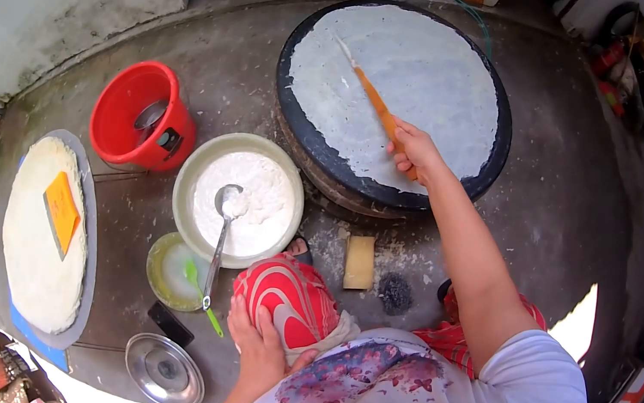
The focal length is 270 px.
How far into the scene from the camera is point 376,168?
48.8 cm

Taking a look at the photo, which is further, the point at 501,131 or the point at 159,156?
the point at 159,156

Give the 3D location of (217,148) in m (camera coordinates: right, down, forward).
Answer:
(-0.273, -0.136, 0.642)

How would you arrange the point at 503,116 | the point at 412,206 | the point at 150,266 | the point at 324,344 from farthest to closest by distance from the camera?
the point at 150,266
the point at 503,116
the point at 412,206
the point at 324,344

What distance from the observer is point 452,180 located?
1.185 feet

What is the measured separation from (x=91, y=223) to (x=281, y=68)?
538mm

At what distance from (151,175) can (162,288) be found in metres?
0.375

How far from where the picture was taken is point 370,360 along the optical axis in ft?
1.019

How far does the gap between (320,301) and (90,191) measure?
51.5 cm

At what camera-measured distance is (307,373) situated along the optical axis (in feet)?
0.950

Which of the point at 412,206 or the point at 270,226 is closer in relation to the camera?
the point at 412,206

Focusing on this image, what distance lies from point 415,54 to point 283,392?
2.310 ft

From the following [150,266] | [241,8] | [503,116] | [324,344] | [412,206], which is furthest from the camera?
[241,8]

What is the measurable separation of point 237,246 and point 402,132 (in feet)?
1.648

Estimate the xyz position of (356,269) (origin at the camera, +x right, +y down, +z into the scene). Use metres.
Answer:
(0.093, 0.182, 0.683)

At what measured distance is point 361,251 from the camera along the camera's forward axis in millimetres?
700

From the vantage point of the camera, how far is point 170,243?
0.668m

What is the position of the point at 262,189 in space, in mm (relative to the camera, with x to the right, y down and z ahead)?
(-162, -31, 703)

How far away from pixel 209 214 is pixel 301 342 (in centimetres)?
48.5

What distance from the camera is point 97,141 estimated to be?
1.730 ft

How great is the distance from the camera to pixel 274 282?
32.5 cm

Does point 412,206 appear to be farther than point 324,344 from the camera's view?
Yes

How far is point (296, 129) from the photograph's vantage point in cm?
49.8
